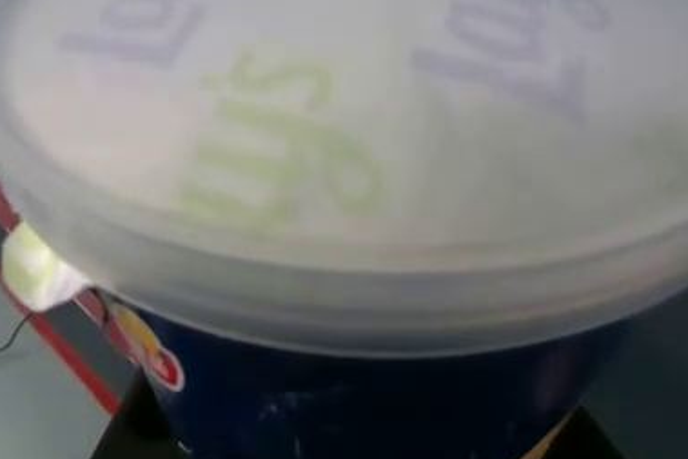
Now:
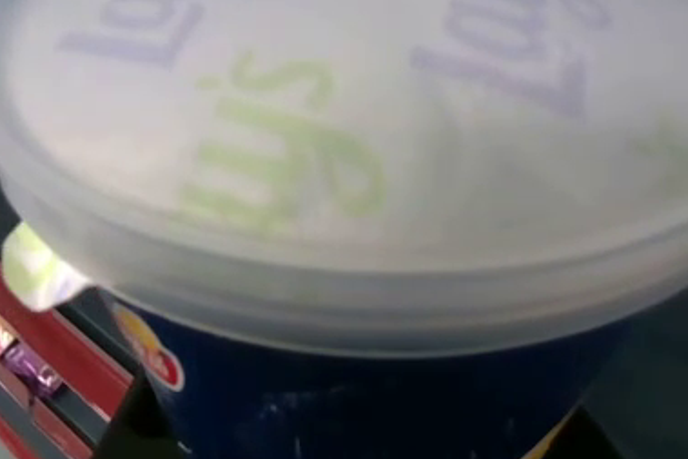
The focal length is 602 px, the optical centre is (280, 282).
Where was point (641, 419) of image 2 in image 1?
out of view
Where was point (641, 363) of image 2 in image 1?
out of view
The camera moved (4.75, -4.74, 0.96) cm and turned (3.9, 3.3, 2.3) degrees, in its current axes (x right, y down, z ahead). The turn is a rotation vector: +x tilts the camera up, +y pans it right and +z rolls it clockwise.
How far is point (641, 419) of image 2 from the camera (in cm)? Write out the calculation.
Match in image 1: out of view, so can't triangulate
Estimated depth ≈ 30.9 cm
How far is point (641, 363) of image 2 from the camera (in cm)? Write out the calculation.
Match in image 1: out of view, so can't triangulate
Estimated depth ≈ 33.2 cm
